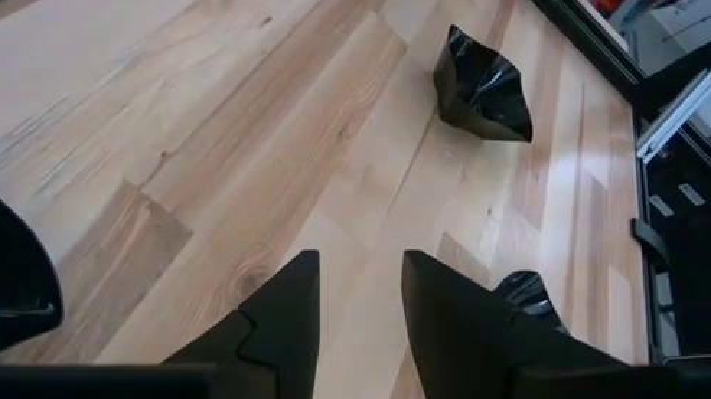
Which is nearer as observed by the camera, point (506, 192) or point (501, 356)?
point (501, 356)

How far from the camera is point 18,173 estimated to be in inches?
7.34

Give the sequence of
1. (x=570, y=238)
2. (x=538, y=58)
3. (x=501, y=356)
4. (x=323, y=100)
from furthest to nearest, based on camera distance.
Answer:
(x=538, y=58), (x=570, y=238), (x=323, y=100), (x=501, y=356)

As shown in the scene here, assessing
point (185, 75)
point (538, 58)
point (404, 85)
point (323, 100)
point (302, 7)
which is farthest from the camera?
point (538, 58)

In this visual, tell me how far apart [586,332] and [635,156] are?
0.327 metres

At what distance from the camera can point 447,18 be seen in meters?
0.476

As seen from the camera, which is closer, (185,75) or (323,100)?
(185,75)

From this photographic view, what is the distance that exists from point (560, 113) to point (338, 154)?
0.338 m

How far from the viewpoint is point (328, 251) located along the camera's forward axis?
0.266m

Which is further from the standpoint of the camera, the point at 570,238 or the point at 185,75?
the point at 570,238

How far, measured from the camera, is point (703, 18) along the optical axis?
142.03 inches

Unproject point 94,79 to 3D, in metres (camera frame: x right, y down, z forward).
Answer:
(-0.132, -0.060, 0.224)

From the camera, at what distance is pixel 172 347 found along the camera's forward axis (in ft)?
0.642

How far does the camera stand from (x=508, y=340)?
0.217 feet

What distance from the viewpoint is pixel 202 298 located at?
212 mm

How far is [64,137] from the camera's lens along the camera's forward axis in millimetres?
204

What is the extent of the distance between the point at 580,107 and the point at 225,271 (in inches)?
19.87

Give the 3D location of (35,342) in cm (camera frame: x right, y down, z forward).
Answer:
(-12.1, 5.4, 16.7)

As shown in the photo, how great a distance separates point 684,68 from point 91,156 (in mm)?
713

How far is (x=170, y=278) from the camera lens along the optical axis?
20.7 cm

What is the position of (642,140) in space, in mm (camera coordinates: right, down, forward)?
(368, -76, 625)

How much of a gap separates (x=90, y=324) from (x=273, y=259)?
0.091 meters

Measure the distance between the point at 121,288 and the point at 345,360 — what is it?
4.57 inches
